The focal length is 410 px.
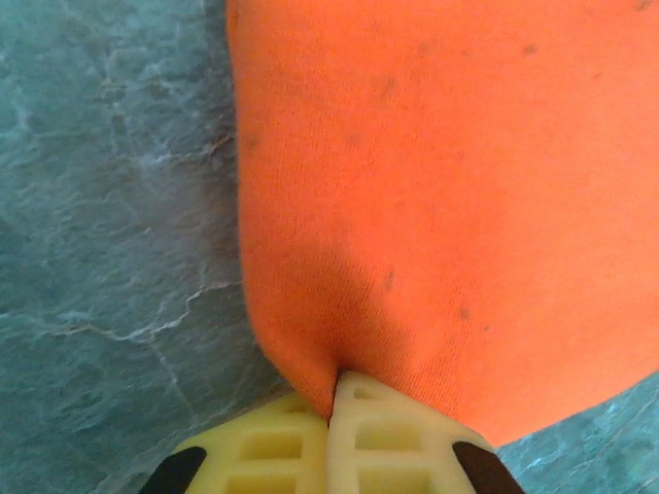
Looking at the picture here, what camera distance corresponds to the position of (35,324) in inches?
2.64

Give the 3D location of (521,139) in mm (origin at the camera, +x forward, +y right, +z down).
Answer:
(93, 46, -25)

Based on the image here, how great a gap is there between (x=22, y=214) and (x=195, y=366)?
0.04 metres

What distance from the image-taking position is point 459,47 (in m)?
0.08

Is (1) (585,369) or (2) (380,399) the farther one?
(1) (585,369)

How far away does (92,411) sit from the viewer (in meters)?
0.07

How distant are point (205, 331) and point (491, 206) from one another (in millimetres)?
70

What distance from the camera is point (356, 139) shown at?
0.08m

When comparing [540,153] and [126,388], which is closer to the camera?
[126,388]

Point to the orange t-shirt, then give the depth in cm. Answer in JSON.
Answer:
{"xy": [442, 205], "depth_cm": 9.0}

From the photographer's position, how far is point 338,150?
3.02 inches

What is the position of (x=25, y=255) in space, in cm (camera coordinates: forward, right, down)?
(6.4, -4.7, 0.1)

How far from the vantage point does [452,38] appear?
0.08 metres

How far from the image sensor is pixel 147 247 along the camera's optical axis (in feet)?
0.23

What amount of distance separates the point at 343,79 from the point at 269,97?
0.01 meters

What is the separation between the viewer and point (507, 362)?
0.11 meters

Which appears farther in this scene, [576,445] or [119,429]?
[576,445]

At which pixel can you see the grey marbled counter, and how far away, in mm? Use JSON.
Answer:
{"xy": [103, 226], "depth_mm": 67}

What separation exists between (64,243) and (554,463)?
18.5 cm
